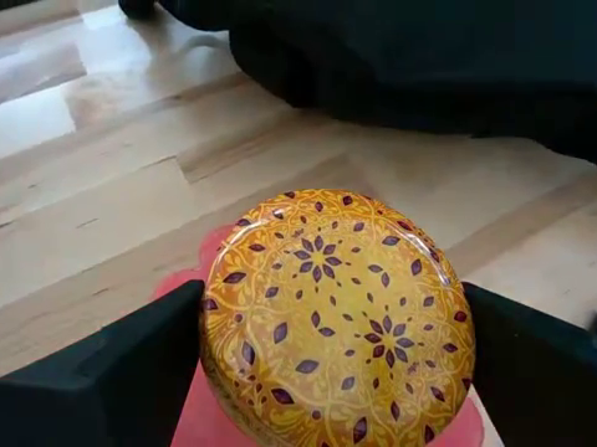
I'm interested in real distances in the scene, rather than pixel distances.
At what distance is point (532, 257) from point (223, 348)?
6.35 inches

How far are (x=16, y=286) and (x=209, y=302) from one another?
0.126 meters

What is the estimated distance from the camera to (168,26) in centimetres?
25.6

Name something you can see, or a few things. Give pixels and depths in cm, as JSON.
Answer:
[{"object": "red disc", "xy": [209, 416], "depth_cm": 14.3}, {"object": "round yellow patterned tin", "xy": [338, 316], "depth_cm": 7.9}]

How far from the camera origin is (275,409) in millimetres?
72

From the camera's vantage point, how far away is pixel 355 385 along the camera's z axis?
0.073 meters

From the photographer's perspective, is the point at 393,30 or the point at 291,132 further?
the point at 291,132

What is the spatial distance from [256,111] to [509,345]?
0.184m

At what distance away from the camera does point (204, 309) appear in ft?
0.273

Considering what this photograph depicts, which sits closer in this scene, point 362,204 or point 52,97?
point 362,204

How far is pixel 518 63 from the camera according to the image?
0.497ft

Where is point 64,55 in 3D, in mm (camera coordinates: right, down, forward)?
(-143, -102, 236)

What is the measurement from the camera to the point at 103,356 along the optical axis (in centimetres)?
6.1

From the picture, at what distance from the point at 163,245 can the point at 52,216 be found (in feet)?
0.180

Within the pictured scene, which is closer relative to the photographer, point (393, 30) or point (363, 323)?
point (363, 323)

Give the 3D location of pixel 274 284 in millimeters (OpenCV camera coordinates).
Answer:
(-5, 13, 82)

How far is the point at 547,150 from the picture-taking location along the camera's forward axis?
0.730 ft

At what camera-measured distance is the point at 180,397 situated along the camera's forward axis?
0.082m
